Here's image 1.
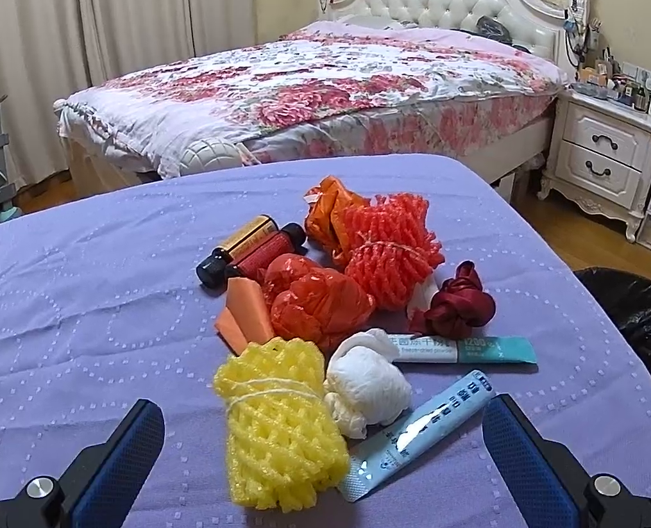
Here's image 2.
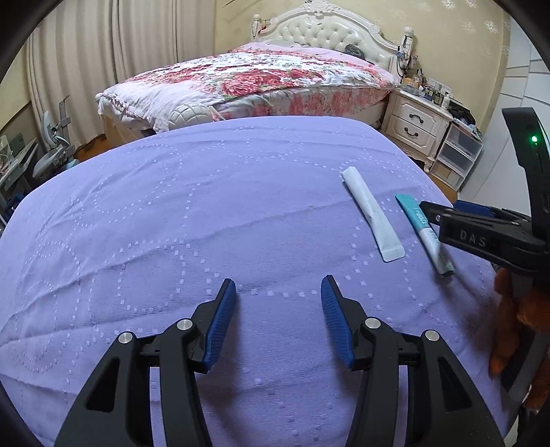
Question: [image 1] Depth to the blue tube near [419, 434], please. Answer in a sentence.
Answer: In camera coordinates, the blue tube near [419, 434] has a depth of 161 mm.

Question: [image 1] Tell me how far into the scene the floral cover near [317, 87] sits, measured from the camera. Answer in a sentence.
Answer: The camera sees the floral cover near [317, 87] at a depth of 764 mm.

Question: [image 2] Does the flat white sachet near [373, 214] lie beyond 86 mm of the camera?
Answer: Yes

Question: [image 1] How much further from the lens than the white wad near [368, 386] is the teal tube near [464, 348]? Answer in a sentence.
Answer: The distance from the camera to the teal tube near [464, 348] exceeds that to the white wad near [368, 386] by 41 mm.

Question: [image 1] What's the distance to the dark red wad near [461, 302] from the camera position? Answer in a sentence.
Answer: The depth of the dark red wad near [461, 302] is 192 mm.

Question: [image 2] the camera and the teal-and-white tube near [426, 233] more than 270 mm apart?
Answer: No

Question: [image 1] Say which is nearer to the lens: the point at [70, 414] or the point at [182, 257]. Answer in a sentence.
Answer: Between the point at [182, 257] and the point at [70, 414], the nearer to the camera turns out to be the point at [70, 414].

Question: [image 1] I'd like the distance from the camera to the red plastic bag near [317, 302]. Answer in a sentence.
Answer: The depth of the red plastic bag near [317, 302] is 197 mm.

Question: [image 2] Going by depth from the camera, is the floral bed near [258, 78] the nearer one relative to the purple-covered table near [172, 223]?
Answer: No

